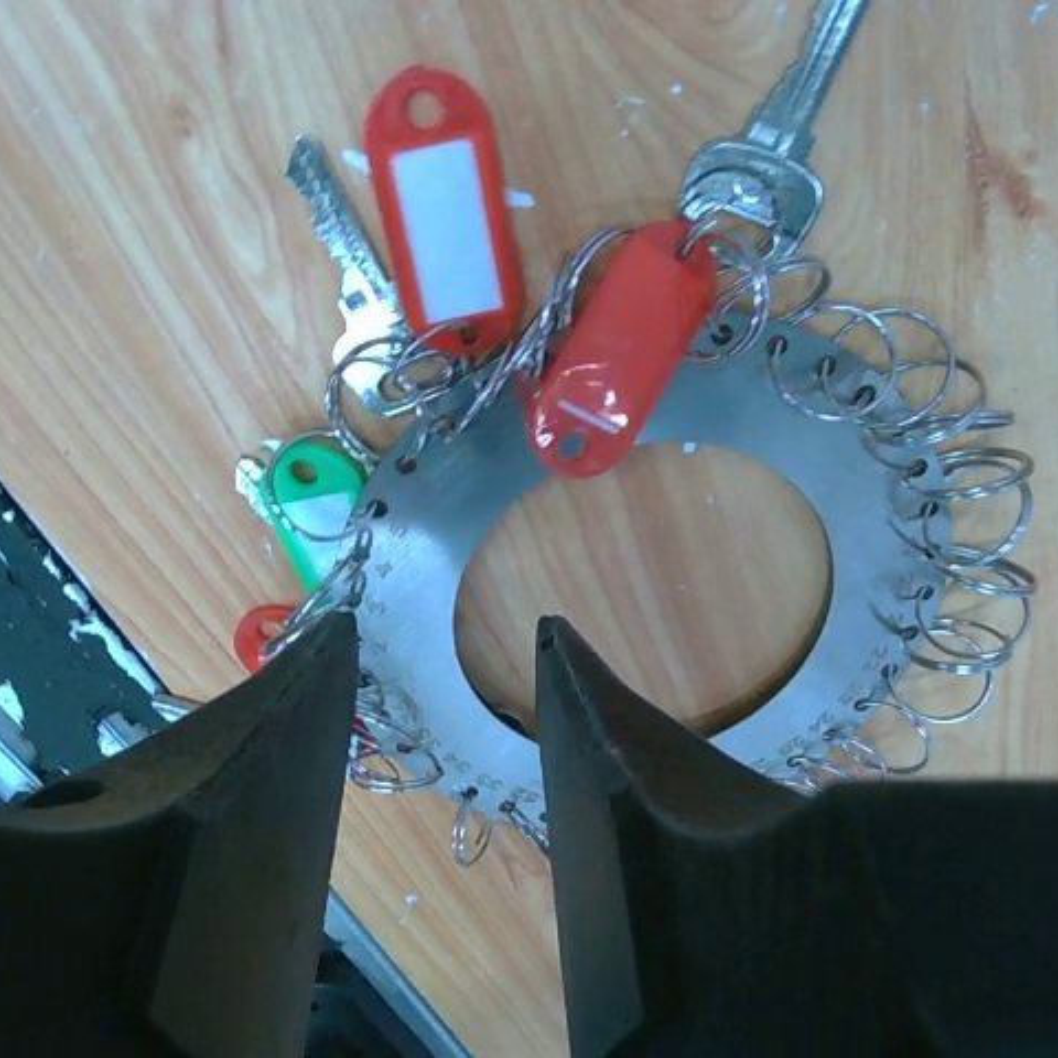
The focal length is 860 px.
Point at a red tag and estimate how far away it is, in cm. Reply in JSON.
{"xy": [616, 362], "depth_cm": 15.4}
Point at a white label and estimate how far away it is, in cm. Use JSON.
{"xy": [435, 177], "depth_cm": 14.8}
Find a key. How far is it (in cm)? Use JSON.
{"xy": [759, 177], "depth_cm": 15.0}
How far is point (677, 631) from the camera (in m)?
0.205
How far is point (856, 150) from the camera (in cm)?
15.0
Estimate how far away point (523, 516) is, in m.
0.188
